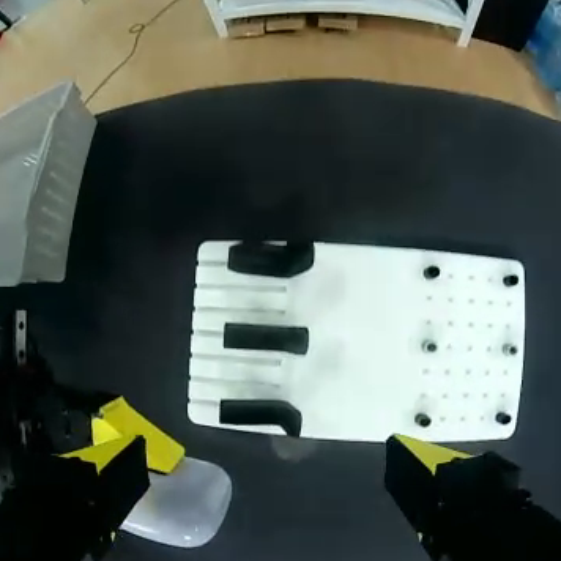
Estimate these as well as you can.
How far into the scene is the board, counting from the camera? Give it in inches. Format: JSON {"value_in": 10.2}
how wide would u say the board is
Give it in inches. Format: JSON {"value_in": 6.3}
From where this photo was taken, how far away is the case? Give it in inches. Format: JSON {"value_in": 4.2}
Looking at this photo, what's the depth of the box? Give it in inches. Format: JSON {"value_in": 13.4}
